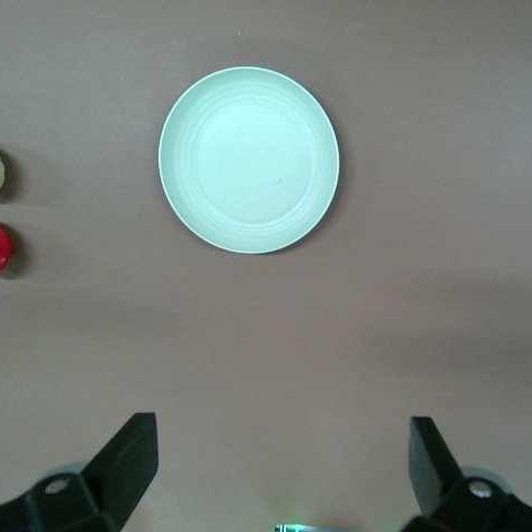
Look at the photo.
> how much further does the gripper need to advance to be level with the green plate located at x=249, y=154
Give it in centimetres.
Around 40.9 centimetres forward.
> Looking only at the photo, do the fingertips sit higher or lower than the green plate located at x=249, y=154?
The fingertips are lower in the photo.
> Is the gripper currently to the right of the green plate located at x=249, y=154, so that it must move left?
yes
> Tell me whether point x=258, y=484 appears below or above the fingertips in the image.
Point x=258, y=484 appears below the fingertips in the image.
